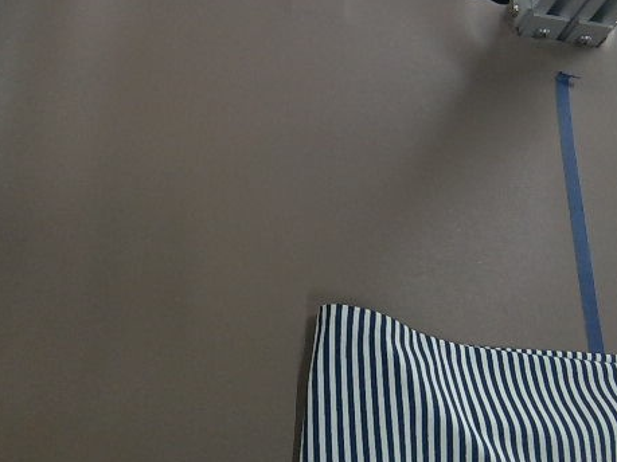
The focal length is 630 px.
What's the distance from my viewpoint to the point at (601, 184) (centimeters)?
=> 41.8 centimeters
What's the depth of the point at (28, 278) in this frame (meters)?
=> 0.335 meters
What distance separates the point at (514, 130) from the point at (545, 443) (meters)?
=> 0.201 meters
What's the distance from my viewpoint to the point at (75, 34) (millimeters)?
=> 400 millimeters
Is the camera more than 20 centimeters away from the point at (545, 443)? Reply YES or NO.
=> YES
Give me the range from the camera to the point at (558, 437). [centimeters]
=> 33.7 centimeters
